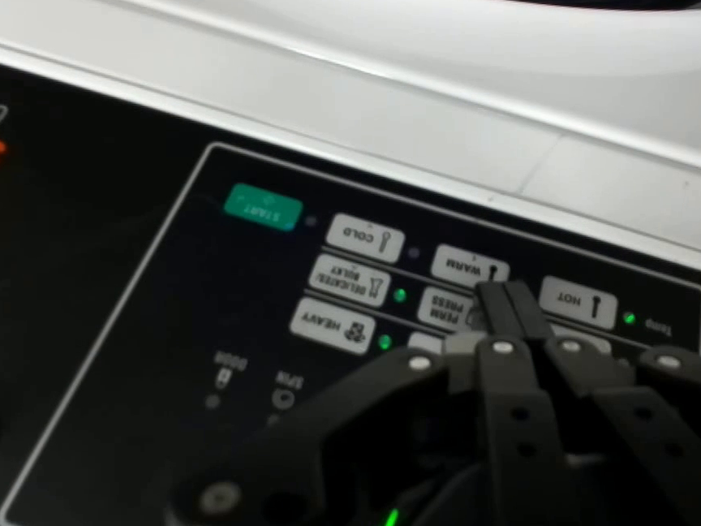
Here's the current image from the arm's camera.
buttons in view	Yep
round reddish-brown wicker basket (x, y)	Not in view
